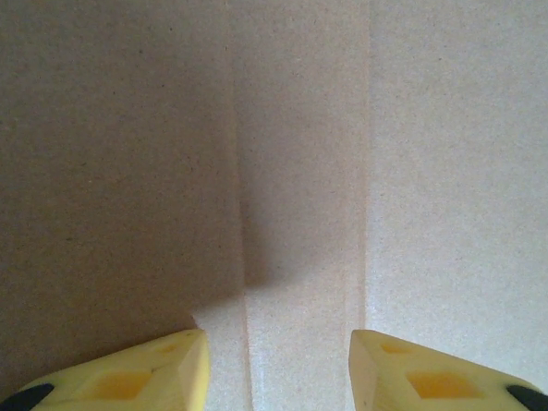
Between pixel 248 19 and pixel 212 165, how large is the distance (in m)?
0.04

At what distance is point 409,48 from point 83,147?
106mm

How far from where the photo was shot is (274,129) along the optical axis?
10.2 cm

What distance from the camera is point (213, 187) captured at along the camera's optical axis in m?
0.09

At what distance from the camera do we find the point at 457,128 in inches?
5.47

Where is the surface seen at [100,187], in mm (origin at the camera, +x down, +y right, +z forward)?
(-4, -37, 77)

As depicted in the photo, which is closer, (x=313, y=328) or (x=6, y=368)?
(x=6, y=368)

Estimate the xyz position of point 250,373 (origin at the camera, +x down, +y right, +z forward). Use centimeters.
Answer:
(5.1, -0.7, 10.9)

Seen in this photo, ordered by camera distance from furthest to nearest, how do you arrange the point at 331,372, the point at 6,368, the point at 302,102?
the point at 331,372, the point at 302,102, the point at 6,368

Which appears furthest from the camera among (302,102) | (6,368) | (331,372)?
(331,372)

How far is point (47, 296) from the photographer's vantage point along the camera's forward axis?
0.241 ft

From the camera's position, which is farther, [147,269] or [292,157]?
[292,157]

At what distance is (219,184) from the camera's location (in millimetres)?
94

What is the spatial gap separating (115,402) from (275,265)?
0.06 m

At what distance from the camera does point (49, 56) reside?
2.71 inches

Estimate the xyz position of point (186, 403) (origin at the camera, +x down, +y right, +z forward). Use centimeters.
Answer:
(4.1, -1.8, 7.5)

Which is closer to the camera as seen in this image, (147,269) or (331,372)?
(147,269)

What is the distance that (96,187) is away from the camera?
0.251 feet

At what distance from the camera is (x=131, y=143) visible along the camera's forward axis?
0.262 ft

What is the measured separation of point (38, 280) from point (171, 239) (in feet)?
0.09

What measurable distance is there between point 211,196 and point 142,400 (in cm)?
4.9

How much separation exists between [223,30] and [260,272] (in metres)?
0.07

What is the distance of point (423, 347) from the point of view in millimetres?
79
